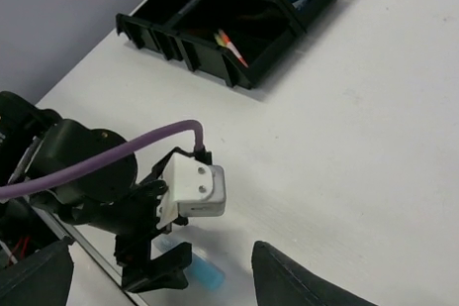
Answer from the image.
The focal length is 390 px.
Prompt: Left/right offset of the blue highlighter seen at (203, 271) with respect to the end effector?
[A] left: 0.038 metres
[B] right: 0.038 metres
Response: [B]

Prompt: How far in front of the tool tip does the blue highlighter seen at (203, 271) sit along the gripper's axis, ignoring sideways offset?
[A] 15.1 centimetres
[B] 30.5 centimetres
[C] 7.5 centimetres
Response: [A]

